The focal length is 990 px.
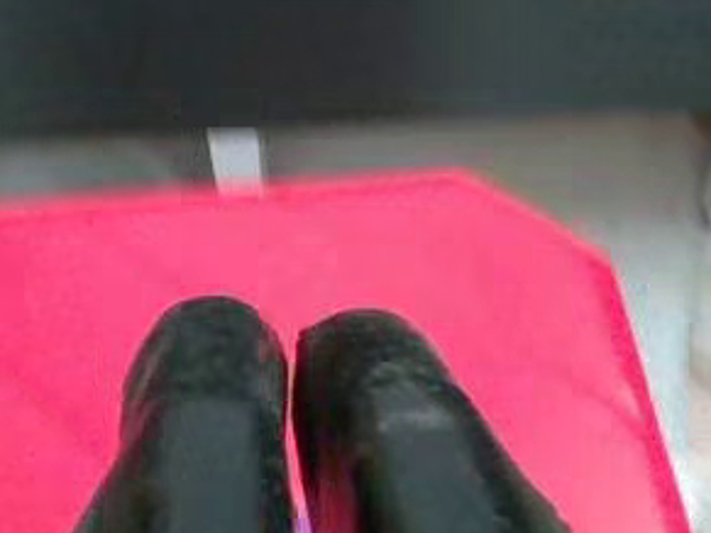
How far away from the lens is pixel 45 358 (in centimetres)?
23.3

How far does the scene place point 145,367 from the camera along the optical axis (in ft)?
0.269

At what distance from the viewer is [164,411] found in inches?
2.73

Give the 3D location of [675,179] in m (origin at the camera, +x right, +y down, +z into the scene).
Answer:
(0.274, -0.074, 0.884)

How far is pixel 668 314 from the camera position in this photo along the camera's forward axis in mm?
800

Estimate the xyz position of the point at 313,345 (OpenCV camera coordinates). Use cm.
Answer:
(-0.4, 0.7, 9.1)

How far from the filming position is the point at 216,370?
0.076 m

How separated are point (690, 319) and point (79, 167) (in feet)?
1.768

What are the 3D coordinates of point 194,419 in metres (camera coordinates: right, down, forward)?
(-0.011, 0.011, 0.068)

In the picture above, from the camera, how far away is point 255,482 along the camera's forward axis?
6.4cm

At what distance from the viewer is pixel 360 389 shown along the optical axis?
7.5cm

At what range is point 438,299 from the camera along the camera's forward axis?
240 mm

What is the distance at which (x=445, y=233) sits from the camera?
252 millimetres
